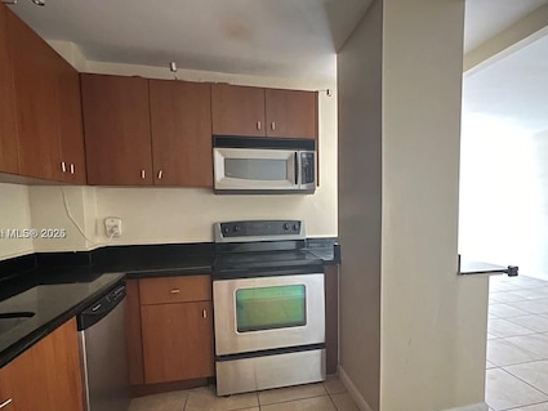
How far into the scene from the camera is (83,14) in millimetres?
2180

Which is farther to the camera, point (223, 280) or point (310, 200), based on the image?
point (310, 200)

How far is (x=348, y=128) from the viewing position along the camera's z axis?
89.2 inches

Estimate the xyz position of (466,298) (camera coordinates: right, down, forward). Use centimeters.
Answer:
(112, 54, 185)

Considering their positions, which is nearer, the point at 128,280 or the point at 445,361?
the point at 445,361

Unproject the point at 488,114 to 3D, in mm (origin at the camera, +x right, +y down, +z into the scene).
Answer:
(2899, -1223, 4442)

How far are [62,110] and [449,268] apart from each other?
97.1 inches

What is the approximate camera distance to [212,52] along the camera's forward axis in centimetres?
260

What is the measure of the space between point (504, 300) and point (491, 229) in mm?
2581

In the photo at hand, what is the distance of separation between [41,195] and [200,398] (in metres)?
1.77

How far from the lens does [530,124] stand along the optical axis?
194 inches

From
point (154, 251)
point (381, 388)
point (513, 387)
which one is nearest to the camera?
point (381, 388)

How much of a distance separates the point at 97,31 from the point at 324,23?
1404 millimetres

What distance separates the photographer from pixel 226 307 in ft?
7.56

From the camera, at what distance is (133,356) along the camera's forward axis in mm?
2304

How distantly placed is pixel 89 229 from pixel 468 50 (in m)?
3.09

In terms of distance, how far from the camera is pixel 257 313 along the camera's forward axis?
2341 millimetres

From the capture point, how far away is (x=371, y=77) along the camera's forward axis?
1922 millimetres

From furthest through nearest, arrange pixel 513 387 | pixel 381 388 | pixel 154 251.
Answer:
pixel 154 251, pixel 513 387, pixel 381 388

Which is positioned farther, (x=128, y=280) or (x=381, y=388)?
(x=128, y=280)

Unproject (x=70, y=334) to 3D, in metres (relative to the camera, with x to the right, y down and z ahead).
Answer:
(-0.86, 0.56, 1.55)

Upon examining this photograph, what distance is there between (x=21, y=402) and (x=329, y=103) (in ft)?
9.27

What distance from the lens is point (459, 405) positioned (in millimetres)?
1854
